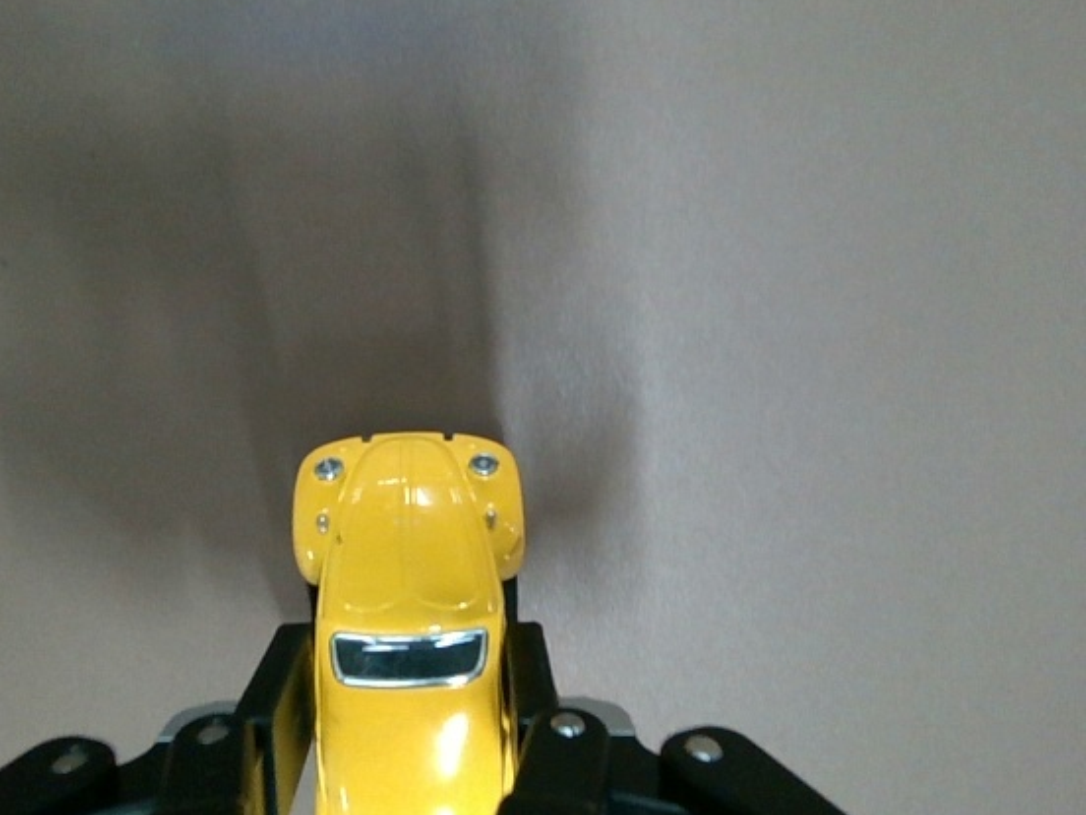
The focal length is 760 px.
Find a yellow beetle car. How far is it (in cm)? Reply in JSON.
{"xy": [410, 540], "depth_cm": 13.4}
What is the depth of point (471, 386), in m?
0.167
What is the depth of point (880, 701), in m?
0.179
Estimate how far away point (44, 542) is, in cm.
17.1
